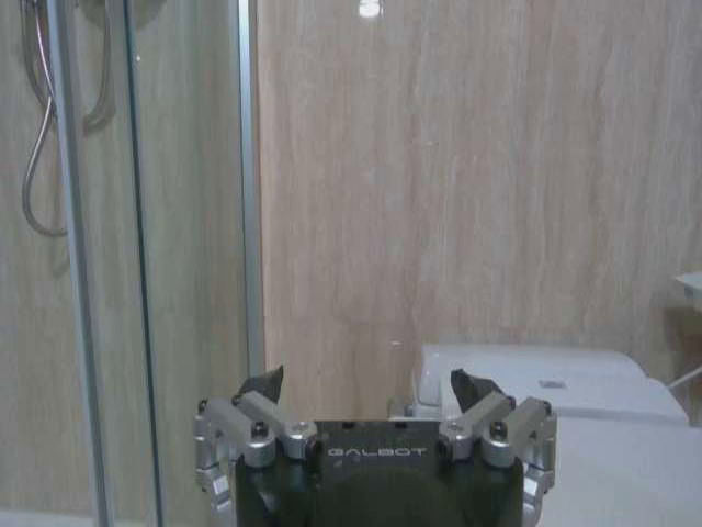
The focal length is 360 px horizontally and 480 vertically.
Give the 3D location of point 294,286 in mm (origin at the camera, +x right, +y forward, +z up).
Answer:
(-144, 875, -32)

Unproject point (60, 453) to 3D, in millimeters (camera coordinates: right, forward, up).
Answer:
(-785, 953, -374)

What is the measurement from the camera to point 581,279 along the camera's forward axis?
2.867 feet

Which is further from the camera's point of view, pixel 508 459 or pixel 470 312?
pixel 470 312

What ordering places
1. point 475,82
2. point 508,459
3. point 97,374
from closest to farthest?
point 508,459 < point 97,374 < point 475,82

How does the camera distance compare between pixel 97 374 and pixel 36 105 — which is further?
pixel 36 105

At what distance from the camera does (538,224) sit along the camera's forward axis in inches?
33.93

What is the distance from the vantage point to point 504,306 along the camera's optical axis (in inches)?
34.48

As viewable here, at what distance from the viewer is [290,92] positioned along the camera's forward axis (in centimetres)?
85.1

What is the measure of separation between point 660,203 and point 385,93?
2.325ft

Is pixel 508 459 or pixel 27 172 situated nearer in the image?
pixel 508 459

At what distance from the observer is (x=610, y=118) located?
2.786 feet

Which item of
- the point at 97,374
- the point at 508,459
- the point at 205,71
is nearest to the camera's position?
the point at 508,459

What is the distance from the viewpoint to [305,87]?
84.9 centimetres

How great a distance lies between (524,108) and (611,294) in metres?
0.416

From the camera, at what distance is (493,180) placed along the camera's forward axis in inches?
33.50

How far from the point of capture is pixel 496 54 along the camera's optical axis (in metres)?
0.835

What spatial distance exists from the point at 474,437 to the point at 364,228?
72.2 centimetres

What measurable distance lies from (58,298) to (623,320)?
1.446 m

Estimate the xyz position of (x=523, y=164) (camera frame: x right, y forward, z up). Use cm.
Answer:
(41.2, 85.2, 18.9)

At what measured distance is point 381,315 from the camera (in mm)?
871

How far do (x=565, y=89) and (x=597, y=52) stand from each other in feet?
0.294

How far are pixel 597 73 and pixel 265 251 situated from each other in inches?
33.75
